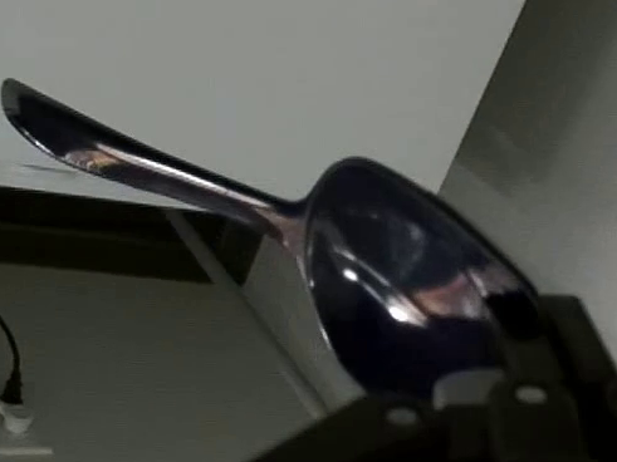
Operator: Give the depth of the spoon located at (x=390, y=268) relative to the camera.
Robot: 17.7 centimeters
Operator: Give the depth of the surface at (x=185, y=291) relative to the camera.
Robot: 132.9 centimeters
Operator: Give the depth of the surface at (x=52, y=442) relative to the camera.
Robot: 102.4 centimeters
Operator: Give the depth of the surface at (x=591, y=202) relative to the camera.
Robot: 88.0 centimeters
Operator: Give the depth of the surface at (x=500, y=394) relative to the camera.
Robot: 12.6 centimeters
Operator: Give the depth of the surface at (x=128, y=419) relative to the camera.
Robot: 108.6 centimeters
